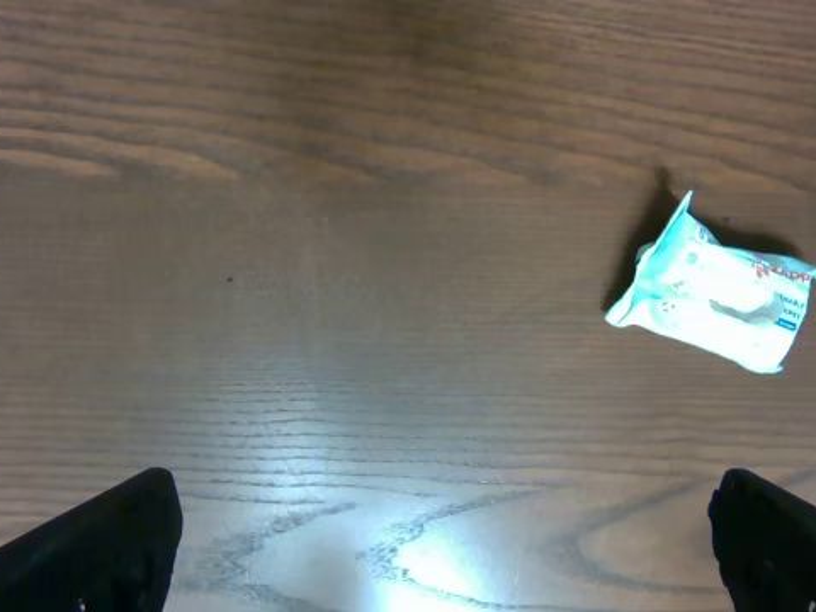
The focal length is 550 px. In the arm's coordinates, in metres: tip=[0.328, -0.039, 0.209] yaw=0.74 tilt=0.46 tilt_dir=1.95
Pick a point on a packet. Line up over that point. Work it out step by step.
Packet: at (718, 296)
Where the gripper would land: (369, 356)
Error right in the image ≈ 0.191 m
Error up in the image ≈ 0.037 m
Image right, in the arm's axes = (cos(yaw), sin(yaw)) = (cos(0.74), sin(0.74)) = (0.738, 0.674)
Image up, in the arm's axes = (-sin(yaw), cos(yaw)) = (-0.674, 0.738)
Move = error right · image right + error up · image up = 0.191 · (0.738, 0.674) + 0.037 · (-0.674, 0.738) = (0.116, 0.156) m
New position = tip + move = (0.328, -0.039) + (0.116, 0.156) = (0.444, 0.117) m
Length of the move = √(0.116² + 0.156²) = 0.194 m
Lined up already (within 0.02 m)? 0.194 ≥ 0.02, so no
